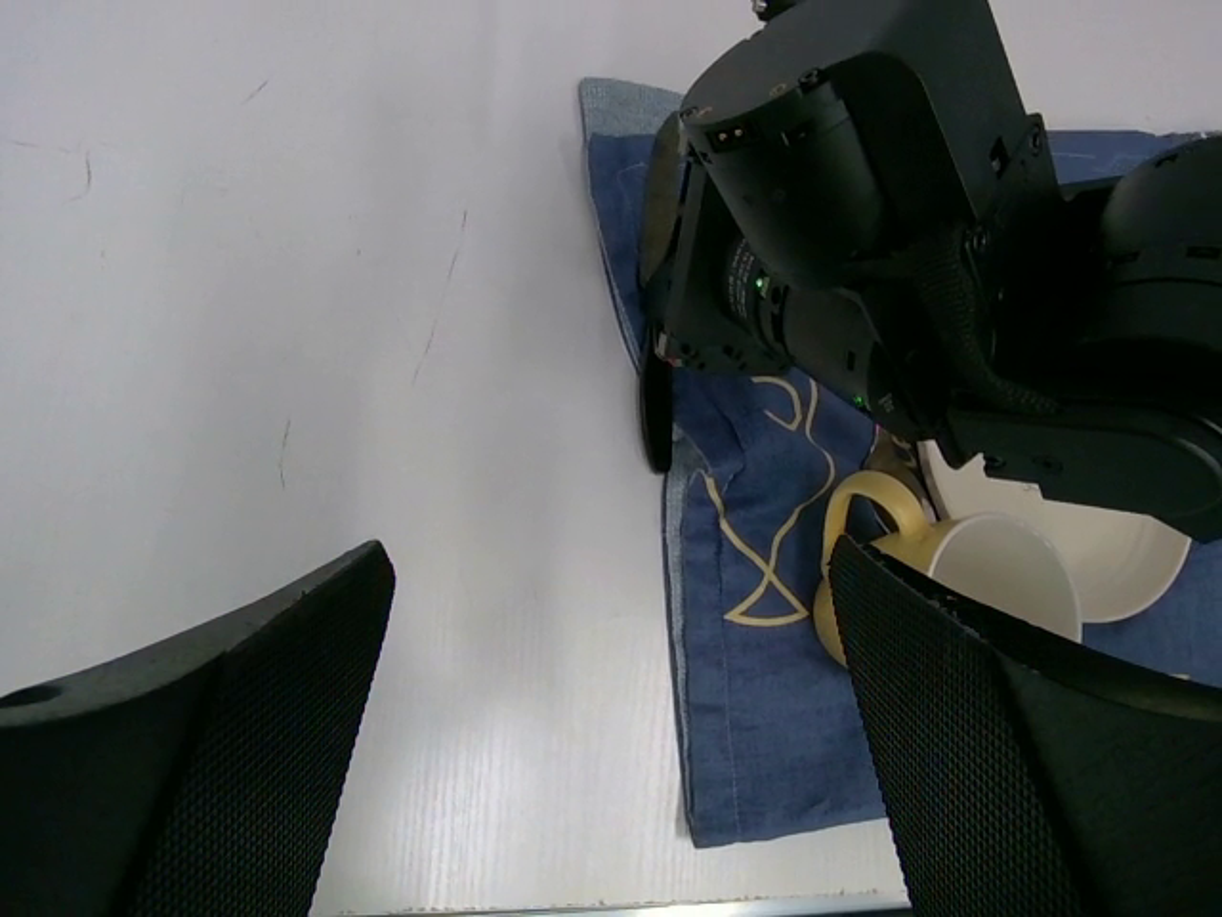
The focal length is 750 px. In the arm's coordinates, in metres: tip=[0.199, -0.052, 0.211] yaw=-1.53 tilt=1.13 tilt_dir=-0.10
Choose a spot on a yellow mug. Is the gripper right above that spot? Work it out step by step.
Yellow mug: pixel (990, 554)
Spot straight below the gripper: (491, 603)
Error right in the picture ≈ 0.207 m
Error up in the picture ≈ 0.018 m
Picture right, in the arm's axes = (cos(yaw), sin(yaw)) = (cos(-1.53), sin(-1.53)) = (0.041, -0.999)
Picture up, in the arm's axes = (-sin(yaw), cos(yaw)) = (0.999, 0.041)
Move = error right · picture right + error up · picture up = 0.207 · (0.041, -0.999) + 0.018 · (0.999, 0.041) = (0.026, -0.206) m
New position = tip + move = (0.199, -0.052) + (0.026, -0.206) = (0.225, -0.258) m
Length of the move = √(0.026² + (-0.206)²) = 0.208 m
Lined up (within 0.02 m)? 0.208 ≥ 0.02, so no
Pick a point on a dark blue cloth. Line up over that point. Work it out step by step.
Dark blue cloth: pixel (774, 753)
Spot straight below the gripper: (491, 603)
Error right in the picture ≈ 0.135 m
Error up in the picture ≈ -0.071 m
Picture right, in the arm's axes = (cos(yaw), sin(yaw)) = (cos(-1.53), sin(-1.53)) = (0.041, -0.999)
Picture up, in the arm's axes = (-sin(yaw), cos(yaw)) = (0.999, 0.041)
Move = error right · picture right + error up · picture up = 0.135 · (0.041, -0.999) + (-0.071) · (0.999, 0.041) = (-0.065, -0.138) m
New position = tip + move = (0.199, -0.052) + (-0.065, -0.138) = (0.134, -0.190) m
Length of the move = √((-0.065)² + (-0.138)²) = 0.153 m
Lined up already (within 0.02 m)? 0.153 ≥ 0.02, so no
